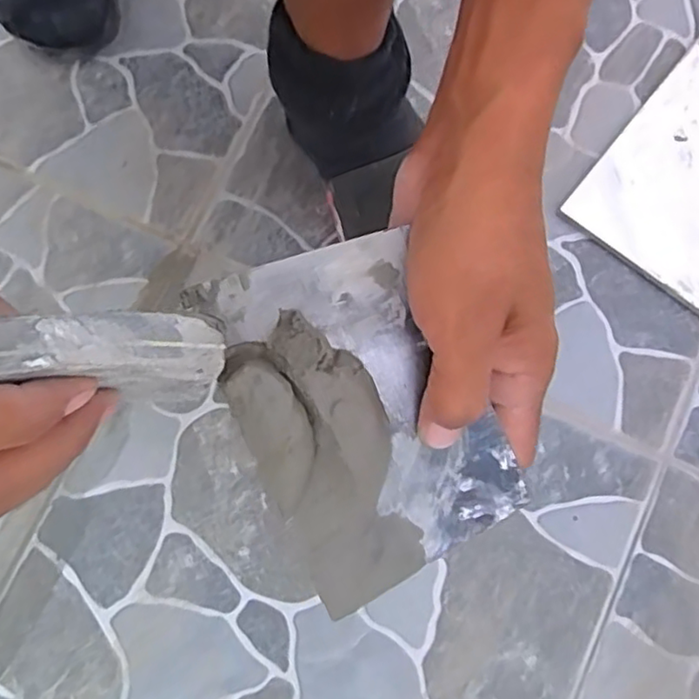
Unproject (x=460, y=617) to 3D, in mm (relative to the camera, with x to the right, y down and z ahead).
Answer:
(78, 190, 451)

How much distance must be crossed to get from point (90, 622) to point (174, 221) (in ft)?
1.005

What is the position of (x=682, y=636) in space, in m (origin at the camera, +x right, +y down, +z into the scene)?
(0.231, 0.200, 0.445)

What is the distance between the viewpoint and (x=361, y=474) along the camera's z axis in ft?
0.795

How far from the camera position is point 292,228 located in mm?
511

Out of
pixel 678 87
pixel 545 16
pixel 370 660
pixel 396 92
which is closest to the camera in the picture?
pixel 545 16

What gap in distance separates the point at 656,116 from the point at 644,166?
0.047 metres

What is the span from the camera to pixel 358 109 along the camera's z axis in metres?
0.390

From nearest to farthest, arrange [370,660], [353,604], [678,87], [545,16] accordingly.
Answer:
[545,16] < [353,604] < [370,660] < [678,87]

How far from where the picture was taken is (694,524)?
45.5 cm

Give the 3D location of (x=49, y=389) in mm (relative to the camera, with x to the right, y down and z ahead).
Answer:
(-88, 12, 187)

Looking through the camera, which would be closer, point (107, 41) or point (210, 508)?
point (210, 508)

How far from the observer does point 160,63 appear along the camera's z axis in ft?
1.765

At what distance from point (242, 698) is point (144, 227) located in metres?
0.358

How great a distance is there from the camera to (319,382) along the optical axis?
0.777 ft

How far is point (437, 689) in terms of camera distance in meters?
0.441

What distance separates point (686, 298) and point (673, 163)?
107mm

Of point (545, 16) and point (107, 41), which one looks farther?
point (107, 41)

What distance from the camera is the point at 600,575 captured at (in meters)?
0.454

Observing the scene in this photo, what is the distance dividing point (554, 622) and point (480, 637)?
0.053 m

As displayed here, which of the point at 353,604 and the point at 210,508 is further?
the point at 210,508

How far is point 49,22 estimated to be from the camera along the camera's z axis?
0.514 meters

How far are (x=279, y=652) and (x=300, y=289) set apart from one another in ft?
1.032
